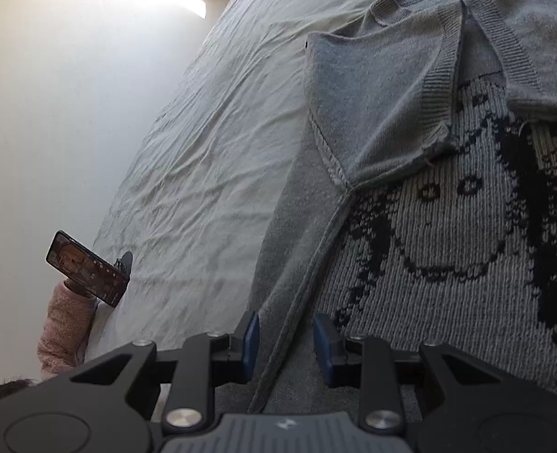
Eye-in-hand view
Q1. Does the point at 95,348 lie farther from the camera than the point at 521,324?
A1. Yep

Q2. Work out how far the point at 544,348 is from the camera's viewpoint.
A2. 89 mm

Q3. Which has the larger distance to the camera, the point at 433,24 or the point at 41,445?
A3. The point at 433,24

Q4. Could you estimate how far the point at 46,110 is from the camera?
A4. 1291 mm

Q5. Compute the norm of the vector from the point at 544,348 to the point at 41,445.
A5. 147 mm

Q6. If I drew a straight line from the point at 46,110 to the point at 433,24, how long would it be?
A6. 1685 mm

